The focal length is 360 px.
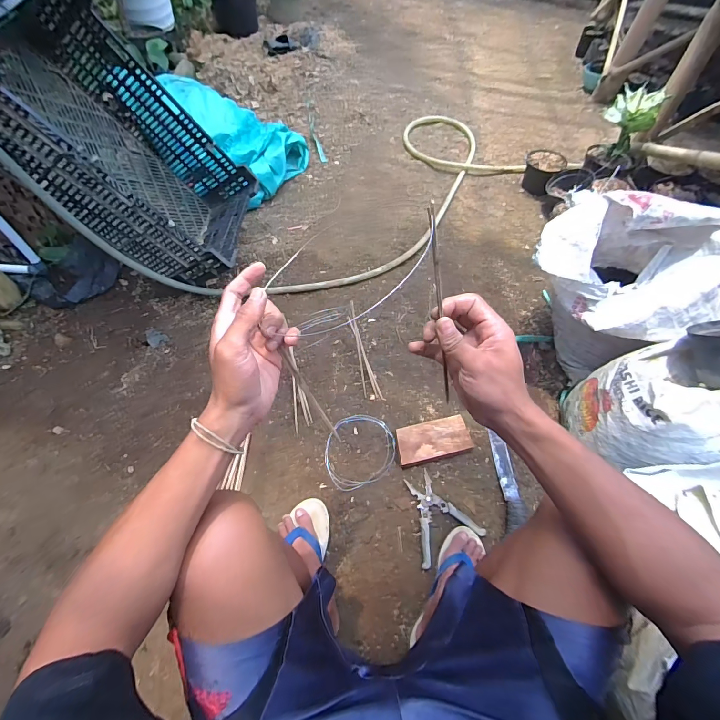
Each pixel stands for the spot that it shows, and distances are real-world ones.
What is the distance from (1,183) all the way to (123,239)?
27.9 cm

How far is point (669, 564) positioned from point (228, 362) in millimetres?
416

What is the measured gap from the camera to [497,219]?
4.374 feet

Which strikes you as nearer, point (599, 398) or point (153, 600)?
point (153, 600)

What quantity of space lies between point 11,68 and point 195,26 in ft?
4.688

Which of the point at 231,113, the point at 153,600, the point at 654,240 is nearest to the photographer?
the point at 153,600

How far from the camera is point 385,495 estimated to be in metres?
0.830

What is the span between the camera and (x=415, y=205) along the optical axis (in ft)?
4.393

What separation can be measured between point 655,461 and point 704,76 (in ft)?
7.054

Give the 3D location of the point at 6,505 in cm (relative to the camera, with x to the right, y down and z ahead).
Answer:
(-76.2, 31.3, 77.6)

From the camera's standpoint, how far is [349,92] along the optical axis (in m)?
1.702

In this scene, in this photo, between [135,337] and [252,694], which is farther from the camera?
[135,337]

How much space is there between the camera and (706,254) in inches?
30.40

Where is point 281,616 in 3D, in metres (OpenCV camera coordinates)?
(-0.082, 0.265, 0.372)

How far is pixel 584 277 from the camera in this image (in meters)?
0.771

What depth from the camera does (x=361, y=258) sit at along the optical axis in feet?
3.994

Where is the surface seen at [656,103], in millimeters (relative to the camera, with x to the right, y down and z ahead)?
(966, -834, 1170)

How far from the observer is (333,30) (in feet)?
6.656

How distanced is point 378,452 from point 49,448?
30.44 inches

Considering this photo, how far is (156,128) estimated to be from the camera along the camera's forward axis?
106.7 cm

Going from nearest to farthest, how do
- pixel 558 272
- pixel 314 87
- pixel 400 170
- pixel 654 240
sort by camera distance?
pixel 558 272 → pixel 654 240 → pixel 400 170 → pixel 314 87

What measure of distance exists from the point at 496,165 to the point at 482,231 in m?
0.372

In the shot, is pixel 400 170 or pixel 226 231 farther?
pixel 400 170
